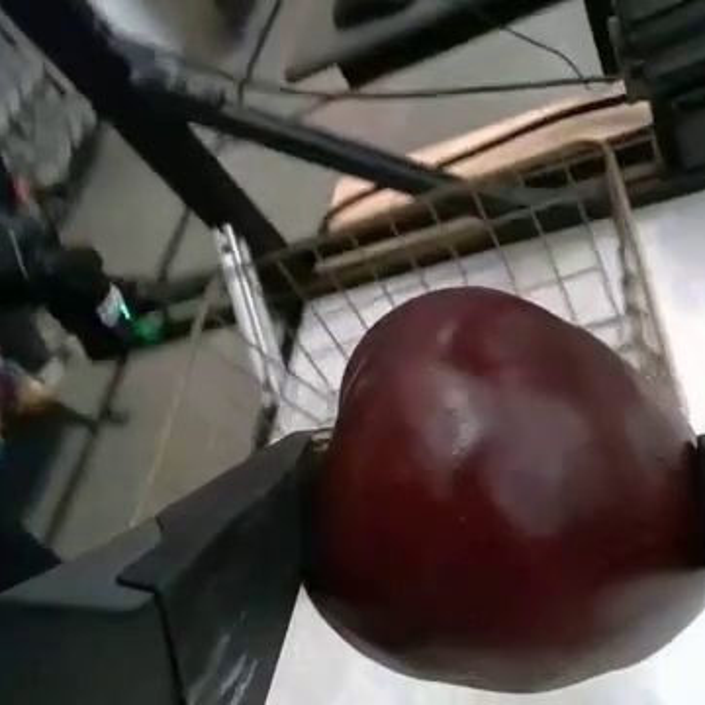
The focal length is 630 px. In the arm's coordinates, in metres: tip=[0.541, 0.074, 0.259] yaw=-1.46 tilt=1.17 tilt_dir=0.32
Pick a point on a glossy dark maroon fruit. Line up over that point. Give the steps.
Glossy dark maroon fruit: pixel (500, 486)
Spot straight below the gripper: (501, 462)
Error right in the image ≈ 0.005 m
Error up in the image ≈ -0.016 m
Image right, in the arm's axes = (cos(yaw), sin(yaw)) = (cos(-1.46), sin(-1.46)) = (0.111, -0.994)
Image up, in the arm's axes = (-sin(yaw), cos(yaw)) = (0.994, 0.111)
Move = error right · image right + error up · image up = 0.005 · (0.111, -0.994) + (-0.016) · (0.994, 0.111) = (-0.015, -0.007) m
Goal = tip + move = (0.541, 0.074) + (-0.015, -0.007) = (0.526, 0.067) m
Length of the move = √((-0.015)² + (-0.007)²) = 0.017 m
Lined up to begin with (within 0.02 m)? 0.017 < 0.02, so yes
